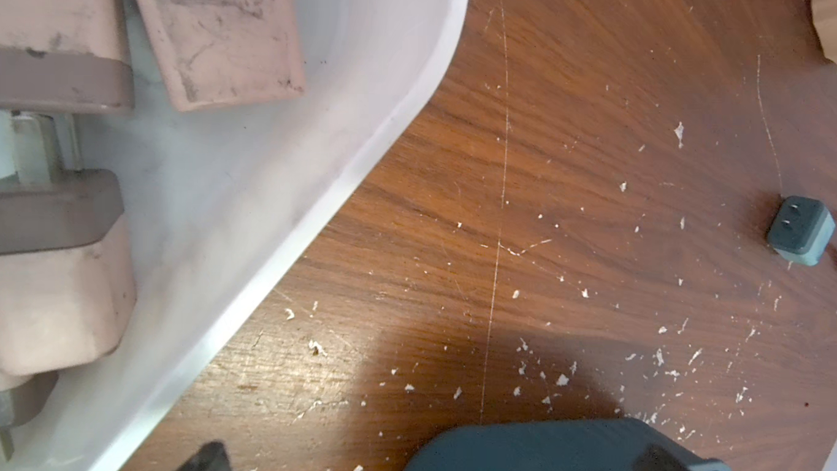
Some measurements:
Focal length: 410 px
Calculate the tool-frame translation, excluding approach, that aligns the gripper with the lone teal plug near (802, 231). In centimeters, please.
right by 29.4 centimeters, then down by 7.4 centimeters
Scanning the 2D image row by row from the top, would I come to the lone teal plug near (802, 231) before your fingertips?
yes
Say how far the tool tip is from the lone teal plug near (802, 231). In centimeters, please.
~37.4 centimeters
